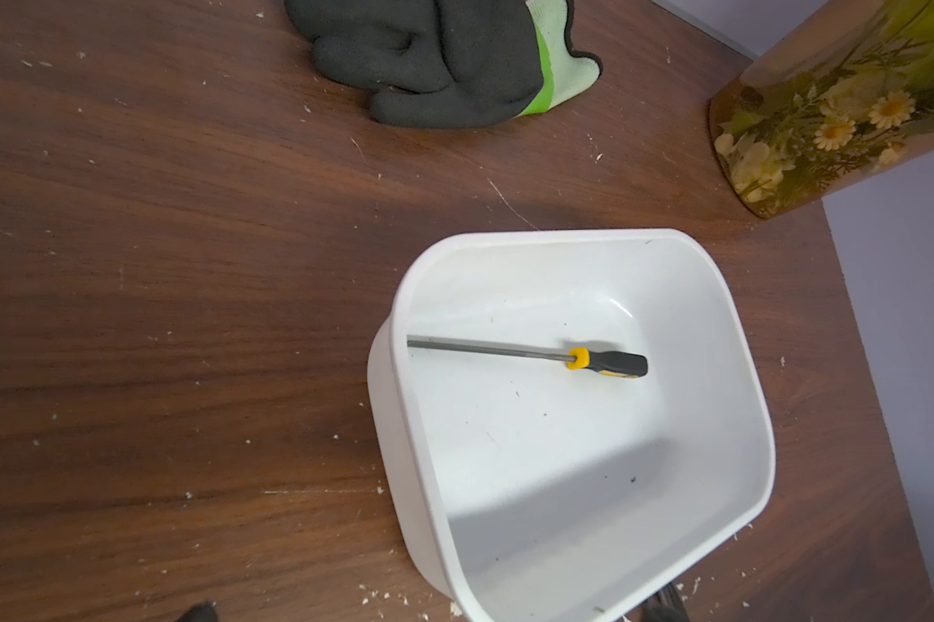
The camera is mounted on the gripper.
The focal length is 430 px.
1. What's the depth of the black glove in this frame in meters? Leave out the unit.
0.260
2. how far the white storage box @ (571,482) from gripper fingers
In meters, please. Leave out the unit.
0.196
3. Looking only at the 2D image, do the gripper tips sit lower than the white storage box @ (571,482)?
yes
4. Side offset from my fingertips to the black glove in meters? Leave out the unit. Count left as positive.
0.002
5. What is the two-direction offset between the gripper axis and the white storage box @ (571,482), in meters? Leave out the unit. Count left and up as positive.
(-0.091, -0.091)
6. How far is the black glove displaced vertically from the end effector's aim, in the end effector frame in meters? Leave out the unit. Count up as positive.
0.137
